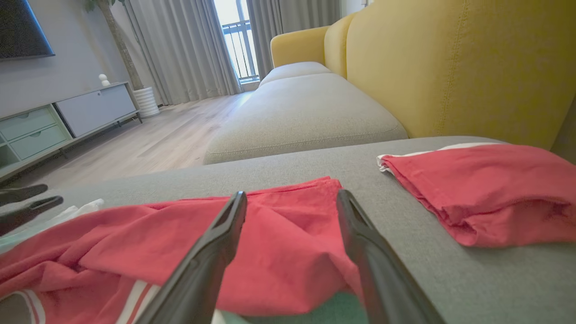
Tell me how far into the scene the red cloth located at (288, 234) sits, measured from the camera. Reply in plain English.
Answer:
The red cloth located at (288, 234) is at a depth of 6.2 in.
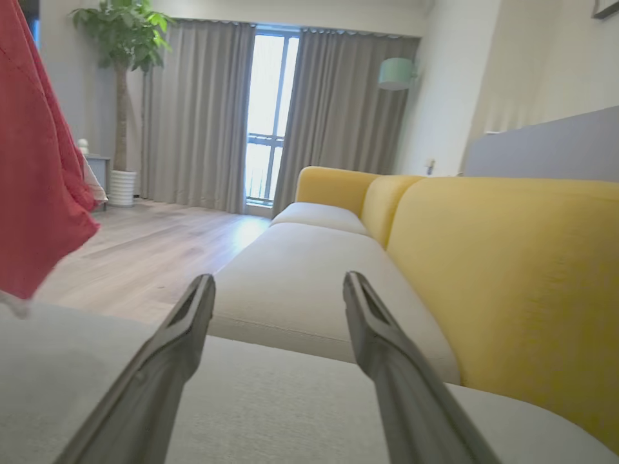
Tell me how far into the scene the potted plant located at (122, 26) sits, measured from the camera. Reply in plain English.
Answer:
The potted plant located at (122, 26) is at a depth of 107.9 in.
